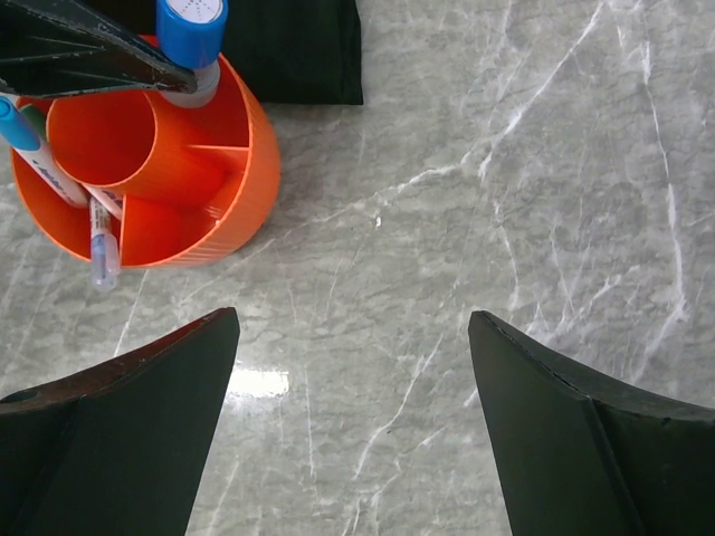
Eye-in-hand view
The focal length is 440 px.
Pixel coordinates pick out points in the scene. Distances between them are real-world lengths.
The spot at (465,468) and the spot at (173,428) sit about 0.290 m from each other.
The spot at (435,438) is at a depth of 0.339 m.
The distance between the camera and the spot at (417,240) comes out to 0.341 m.
